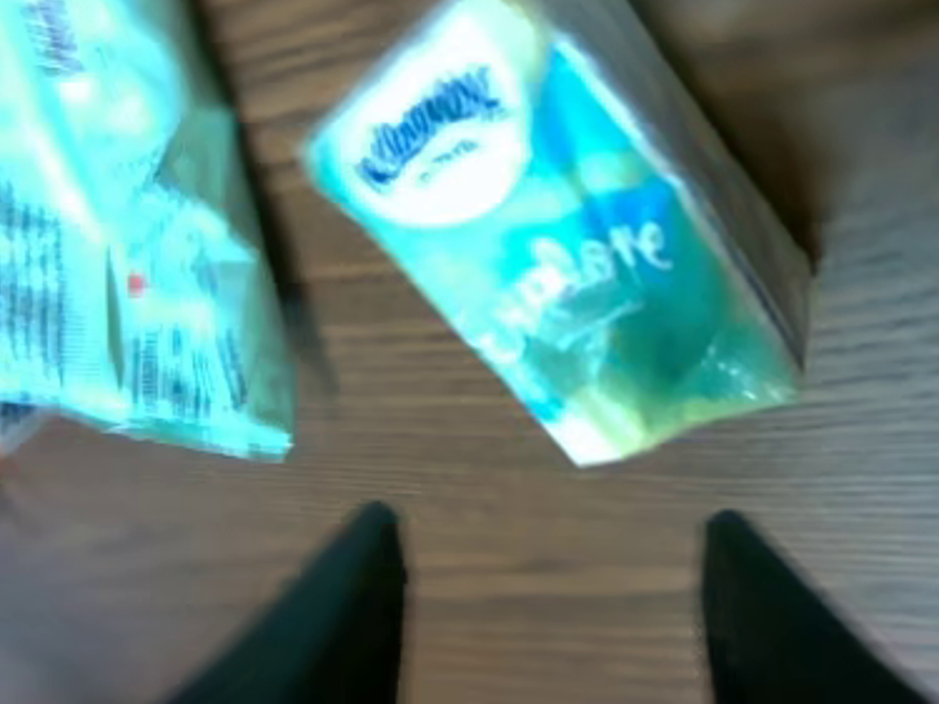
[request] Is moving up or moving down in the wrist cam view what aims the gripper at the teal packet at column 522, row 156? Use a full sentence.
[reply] Judging by the wrist camera, the tool tip reaches alignment with the teal packet at column 522, row 156 by moving up.
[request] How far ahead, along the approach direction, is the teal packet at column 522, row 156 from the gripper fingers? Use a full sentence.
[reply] The fingertips would come level with the teal packet at column 522, row 156 after a forward move of 1.2 in.
